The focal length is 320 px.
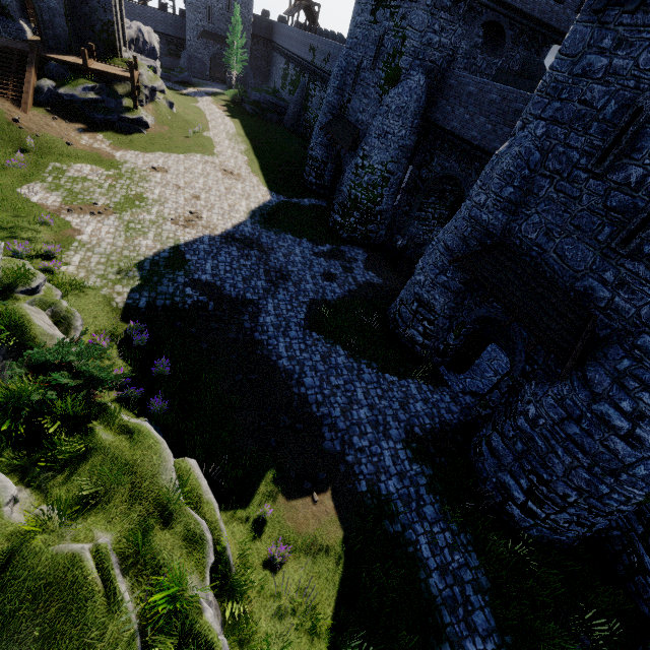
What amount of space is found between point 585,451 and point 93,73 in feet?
128

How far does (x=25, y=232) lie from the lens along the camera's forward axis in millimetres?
14477

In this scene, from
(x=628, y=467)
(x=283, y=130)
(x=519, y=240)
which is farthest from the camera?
(x=283, y=130)

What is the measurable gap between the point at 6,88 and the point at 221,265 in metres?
21.0

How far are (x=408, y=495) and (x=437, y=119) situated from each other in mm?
20715

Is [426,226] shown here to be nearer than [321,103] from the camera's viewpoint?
Yes

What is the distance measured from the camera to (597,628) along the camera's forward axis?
28.6 feet

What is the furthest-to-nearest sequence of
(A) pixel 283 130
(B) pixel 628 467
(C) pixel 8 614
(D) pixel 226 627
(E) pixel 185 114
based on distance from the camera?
(A) pixel 283 130 > (E) pixel 185 114 > (B) pixel 628 467 > (D) pixel 226 627 > (C) pixel 8 614

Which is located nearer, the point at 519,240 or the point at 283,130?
the point at 519,240

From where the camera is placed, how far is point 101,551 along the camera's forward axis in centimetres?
569

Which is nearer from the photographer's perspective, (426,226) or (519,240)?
(519,240)

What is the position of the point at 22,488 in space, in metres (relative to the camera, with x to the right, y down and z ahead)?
(-6.22, 3.36, 6.70)

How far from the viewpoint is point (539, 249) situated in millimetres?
11391

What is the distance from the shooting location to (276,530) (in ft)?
30.1

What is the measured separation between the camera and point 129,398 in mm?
10289

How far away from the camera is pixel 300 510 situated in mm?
9750

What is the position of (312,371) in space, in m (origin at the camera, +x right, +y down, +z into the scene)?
(-0.54, 1.95, 13.74)

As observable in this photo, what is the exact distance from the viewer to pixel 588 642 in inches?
357

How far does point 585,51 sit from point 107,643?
59.9 feet

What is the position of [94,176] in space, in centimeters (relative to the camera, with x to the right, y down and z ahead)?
(-1452, -939, 2052)

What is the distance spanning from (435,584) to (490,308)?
974 cm

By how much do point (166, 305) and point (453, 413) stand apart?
13.4 meters

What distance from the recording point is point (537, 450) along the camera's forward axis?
10484 mm
